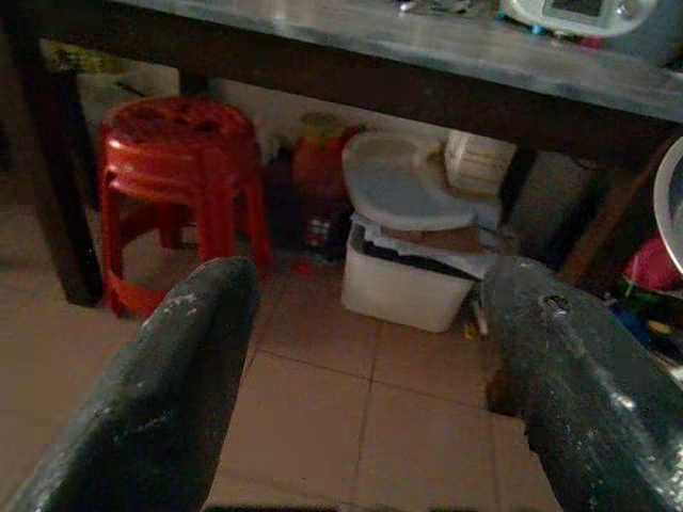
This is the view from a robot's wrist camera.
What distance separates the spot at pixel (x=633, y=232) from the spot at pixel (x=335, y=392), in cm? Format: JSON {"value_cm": 60.1}
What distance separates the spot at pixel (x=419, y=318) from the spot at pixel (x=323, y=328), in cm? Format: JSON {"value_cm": 22.7}
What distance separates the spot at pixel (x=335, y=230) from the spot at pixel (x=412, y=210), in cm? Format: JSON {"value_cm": 26.0}
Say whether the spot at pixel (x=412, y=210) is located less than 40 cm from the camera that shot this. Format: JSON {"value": false}
